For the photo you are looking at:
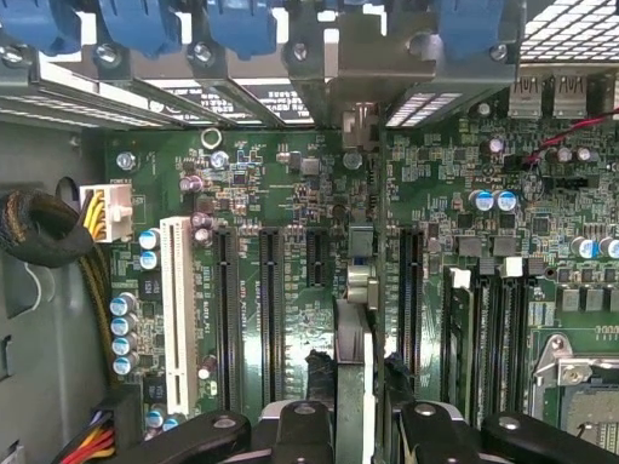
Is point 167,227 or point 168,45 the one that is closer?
point 168,45

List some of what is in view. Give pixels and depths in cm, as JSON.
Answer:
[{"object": "gpu", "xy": [353, 365], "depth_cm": 13.4}, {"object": "blue card clips", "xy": [239, 18], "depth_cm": 8.7}, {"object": "green motherboard", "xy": [299, 170], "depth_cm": 20.9}, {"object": "white connector strip", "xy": [173, 309], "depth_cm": 21.0}]

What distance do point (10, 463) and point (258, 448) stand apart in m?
0.124

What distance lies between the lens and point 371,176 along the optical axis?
8.17 inches

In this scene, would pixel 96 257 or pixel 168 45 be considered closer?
pixel 168 45

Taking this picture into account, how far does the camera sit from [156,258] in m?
0.212

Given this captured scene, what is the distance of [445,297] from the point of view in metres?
0.211

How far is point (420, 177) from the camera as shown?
20.6cm

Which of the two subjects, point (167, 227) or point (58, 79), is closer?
point (58, 79)

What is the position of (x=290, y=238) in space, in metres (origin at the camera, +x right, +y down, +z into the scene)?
(-0.008, 0.003, 0.213)

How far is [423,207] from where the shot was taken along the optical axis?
0.207 metres

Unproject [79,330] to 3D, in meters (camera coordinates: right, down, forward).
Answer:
(-0.099, 0.042, 0.209)

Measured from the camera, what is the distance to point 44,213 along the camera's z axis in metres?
0.172

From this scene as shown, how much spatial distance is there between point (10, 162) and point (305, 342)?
0.443 ft

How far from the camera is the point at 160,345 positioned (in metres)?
0.223

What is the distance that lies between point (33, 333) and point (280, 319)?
9.6cm

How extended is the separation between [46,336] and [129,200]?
6.3cm

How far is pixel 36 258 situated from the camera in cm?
16.0
